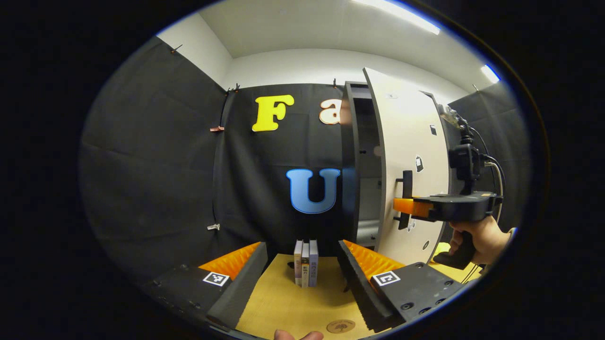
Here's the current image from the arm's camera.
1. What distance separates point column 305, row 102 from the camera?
92.7 cm.
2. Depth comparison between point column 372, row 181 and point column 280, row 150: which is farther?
Point column 280, row 150.
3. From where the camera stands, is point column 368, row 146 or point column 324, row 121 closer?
Point column 368, row 146.
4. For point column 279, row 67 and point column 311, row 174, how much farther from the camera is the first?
13.3 cm.
